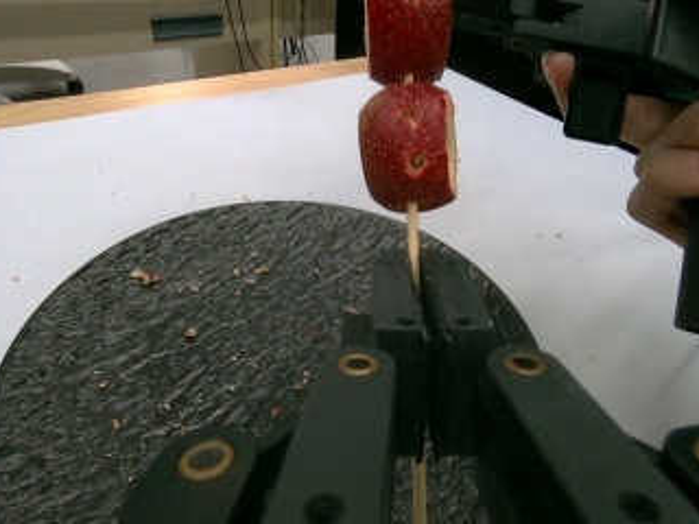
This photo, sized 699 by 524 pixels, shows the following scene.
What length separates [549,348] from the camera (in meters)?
0.236

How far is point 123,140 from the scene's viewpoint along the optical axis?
350 millimetres

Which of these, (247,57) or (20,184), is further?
(247,57)

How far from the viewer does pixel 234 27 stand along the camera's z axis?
1.343m

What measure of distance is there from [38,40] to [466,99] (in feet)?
3.875

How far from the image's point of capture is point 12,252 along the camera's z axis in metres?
0.250

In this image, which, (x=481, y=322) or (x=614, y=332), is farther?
(x=614, y=332)

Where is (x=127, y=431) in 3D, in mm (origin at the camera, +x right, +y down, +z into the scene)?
(-78, 59, 168)

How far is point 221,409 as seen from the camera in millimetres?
182

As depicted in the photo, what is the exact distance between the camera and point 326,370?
70mm

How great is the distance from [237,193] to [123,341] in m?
0.142

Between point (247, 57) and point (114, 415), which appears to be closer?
point (114, 415)

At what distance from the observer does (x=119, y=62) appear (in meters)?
1.782

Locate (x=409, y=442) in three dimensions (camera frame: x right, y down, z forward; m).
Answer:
(0.010, 0.030, 0.079)

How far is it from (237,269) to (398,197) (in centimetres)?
15.3

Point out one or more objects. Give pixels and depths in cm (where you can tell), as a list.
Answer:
- dark plate [123, 361]: 18.9 cm
- skewer [409, 232]

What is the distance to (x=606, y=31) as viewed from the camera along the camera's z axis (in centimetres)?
13.8

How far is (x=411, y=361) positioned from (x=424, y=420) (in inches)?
0.44
